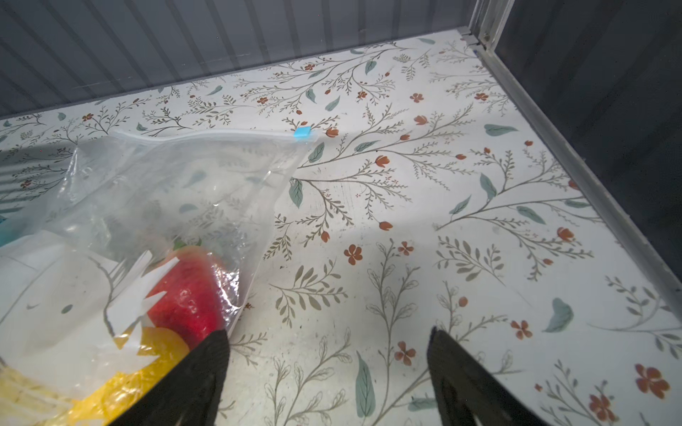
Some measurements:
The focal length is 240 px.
Check if the spot at (x=577, y=309) is closer to camera than the spot at (x=497, y=390).
No

distance from the spot at (x=497, y=390) to the spot at (x=577, y=309)? Answer in a sentence.
A straight line from the spot at (x=497, y=390) to the spot at (x=577, y=309) would be 6.8 inches long.

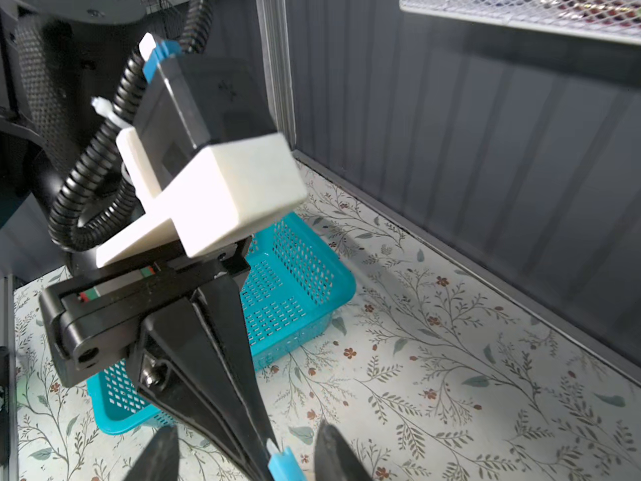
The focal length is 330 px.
Check if the spot at (x=621, y=215) is closer to camera than the spot at (x=92, y=284).
No

distance from the spot at (x=169, y=218) to the spot at (x=393, y=322)? Answer in a sentence.
A straight line from the spot at (x=169, y=218) to the spot at (x=393, y=322) would be 18.9 inches long.

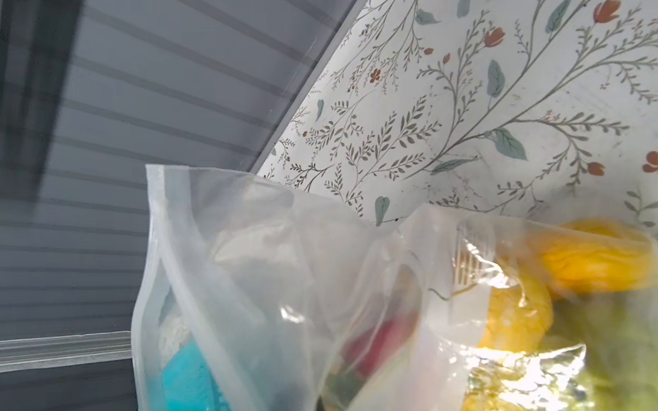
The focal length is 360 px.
Check if the spot at (x=12, y=376) is closer to camera than the spot at (x=633, y=225).
No

distance from the spot at (x=633, y=225) to the spot at (x=615, y=25)? Answer in a sentence.
A straight line from the spot at (x=633, y=225) to the spot at (x=615, y=25) would be 5.0 inches long.

